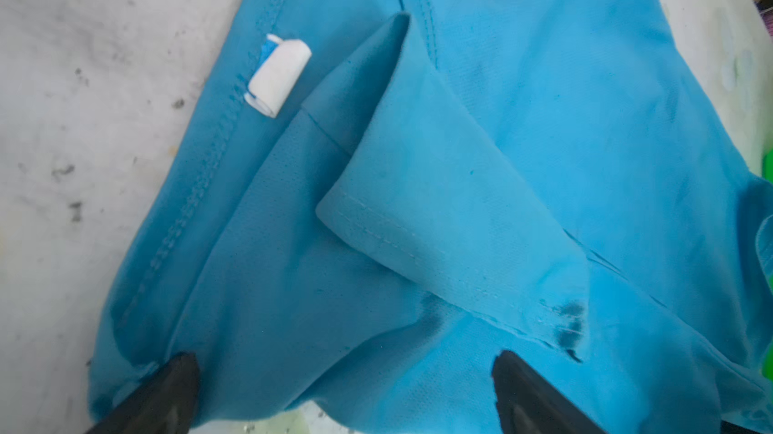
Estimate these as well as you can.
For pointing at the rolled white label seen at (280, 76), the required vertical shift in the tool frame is up.
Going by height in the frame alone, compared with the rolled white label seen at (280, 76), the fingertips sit lower.
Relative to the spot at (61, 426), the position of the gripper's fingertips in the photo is higher.
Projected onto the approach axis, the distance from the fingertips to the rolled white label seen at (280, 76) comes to 2.1 in.
